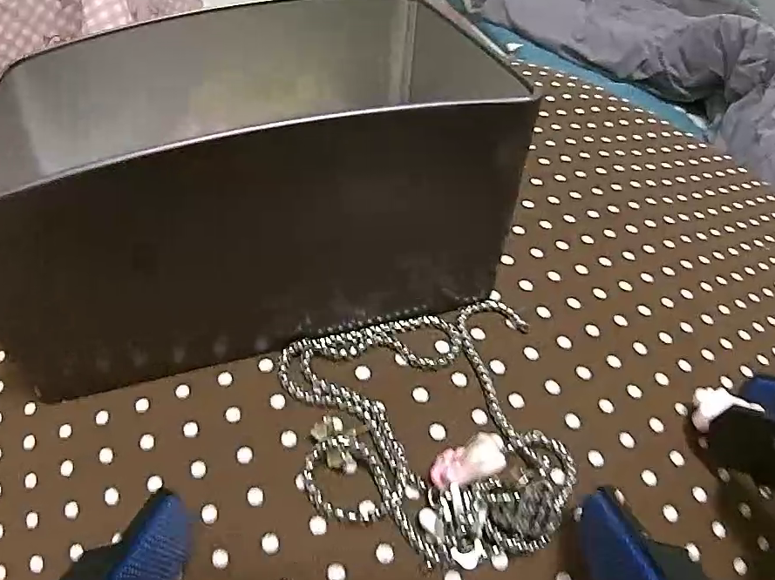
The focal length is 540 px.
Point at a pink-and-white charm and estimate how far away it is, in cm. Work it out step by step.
Location: (469, 465)
Edges: (430, 477), (503, 448)
Apparent size = sqrt((503 - 430)**2 + (477 - 448)**2) = 79 px
True size ~ 1.8 cm
Distance from the camera = focal length * true size / apparent size = 540 * 1.8 / 79 = 12.3 cm
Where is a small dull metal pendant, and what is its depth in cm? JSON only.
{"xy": [331, 430], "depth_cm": 13.2}
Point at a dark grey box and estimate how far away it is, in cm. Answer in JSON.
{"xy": [225, 230], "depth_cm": 10.8}
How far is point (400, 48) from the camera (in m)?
0.17
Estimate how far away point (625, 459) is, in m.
0.13
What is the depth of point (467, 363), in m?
0.15
